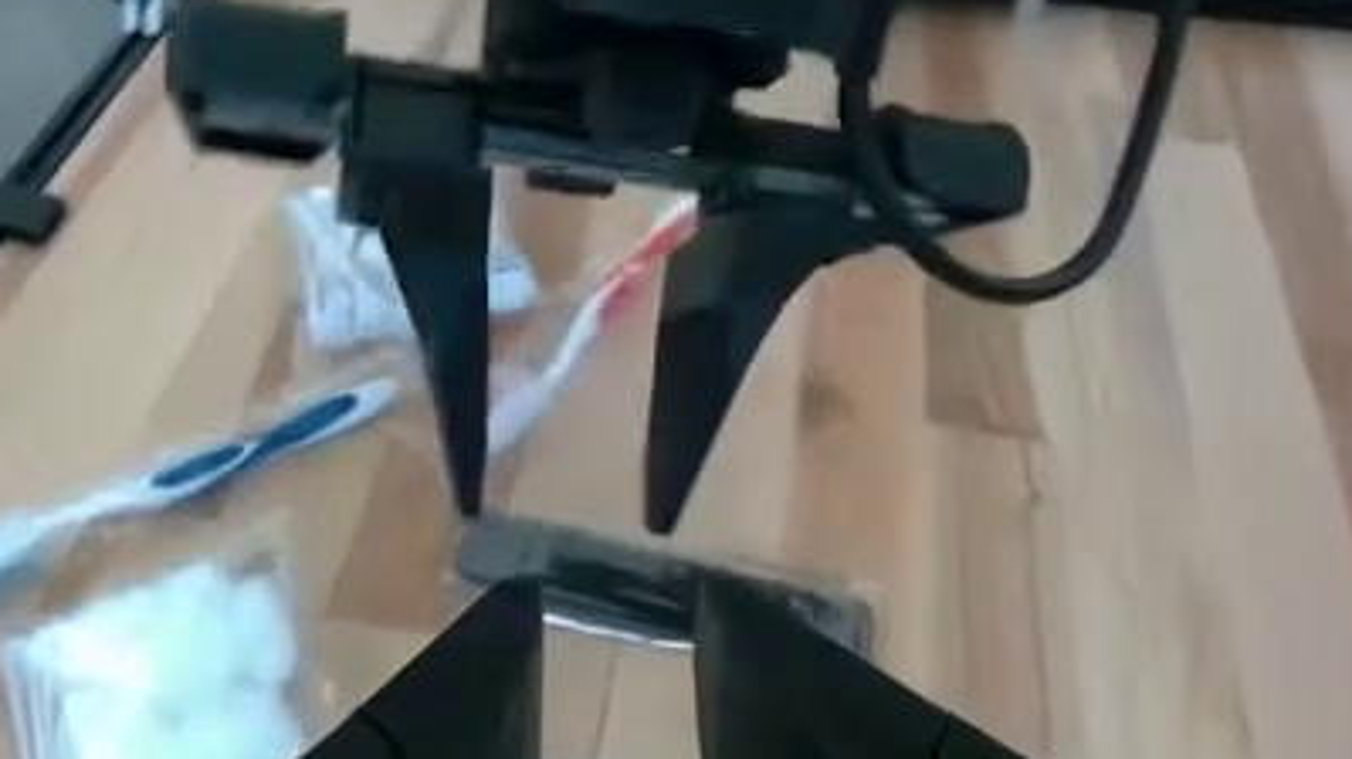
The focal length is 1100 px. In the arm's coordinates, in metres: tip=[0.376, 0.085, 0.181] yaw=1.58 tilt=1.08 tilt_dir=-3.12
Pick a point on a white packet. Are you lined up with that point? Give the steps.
White packet: pixel (150, 652)
Spot straight below the gripper: below the picture
Gap right in the picture: about -0.112 m
Gap up in the picture: about 0.091 m
Picture right, in the arm's axes = (cos(yaw), sin(yaw)) = (cos(1.58), sin(1.58)) = (-0.009, 1.000)
Picture up, in the arm's axes = (-sin(yaw), cos(yaw)) = (-1.000, -0.009)
Move = gap right * picture right + gap up * picture up = -0.112 * (-0.009, 1.000) + 0.091 * (-1.000, -0.009) = (-0.090, -0.113) m
New position = tip + move = (0.376, 0.085) + (-0.090, -0.113) = (0.286, -0.028) m
Distance to move = sqrt((-0.090)^2 + (-0.113)^2) = 0.144 m
Lined up (within 0.02 m)? 0.144 >= 0.02, so no
